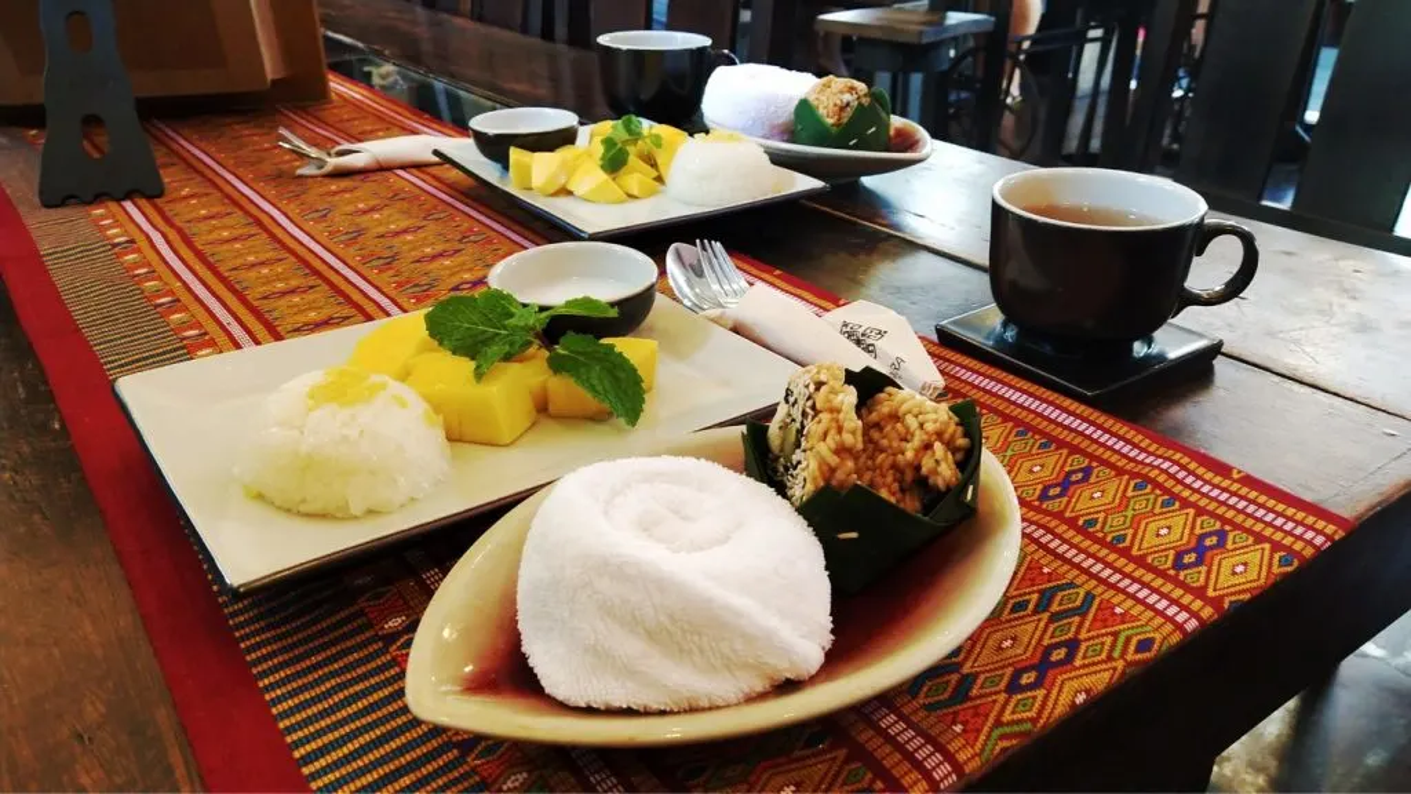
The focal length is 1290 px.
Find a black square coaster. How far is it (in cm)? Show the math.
Pixel: (1079, 357)
Opposite edges: (936, 335), (1207, 365)
Size in pixels = √((1207 − 936)² + (365 − 335)²) = 273 px
Actual size ≈ 13.6 cm
Distance = focal length × actual size ÷ size in pixels = 1290 × 13.6 ÷ 273 = 64.3 cm
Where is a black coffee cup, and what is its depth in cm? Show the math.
Pixel: (1103, 252)
Opposite edges: (990, 247), (1257, 259)
Size in pixels = √((1257 − 990)² + (259 − 247)²) = 267 px
Actual size ≈ 12.8 cm
Distance = focal length × actual size ÷ size in pixels = 1290 × 12.8 ÷ 267 = 61.8 cm
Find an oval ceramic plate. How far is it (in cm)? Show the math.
Pixel: (850, 673)
Opposite edges: (407, 673), (1007, 583)
Size in pixels = √((1007 − 407)² + (673 − 583)²) = 607 px
Actual size ≈ 19.0 cm
Distance = focal length × actual size ÷ size in pixels = 1290 × 19.0 ÷ 607 = 40.4 cm
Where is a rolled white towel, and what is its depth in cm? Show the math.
Pixel: (670, 587)
Opposite edges: (521, 579), (828, 597)
Size in pixels = √((828 − 521)² + (597 − 579)²) = 308 px
Actual size ≈ 9.5 cm
Distance = focal length × actual size ÷ size in pixels = 1290 × 9.5 ÷ 308 = 39.8 cm
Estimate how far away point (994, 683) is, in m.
0.437
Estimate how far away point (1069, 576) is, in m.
0.489
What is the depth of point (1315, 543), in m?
0.504
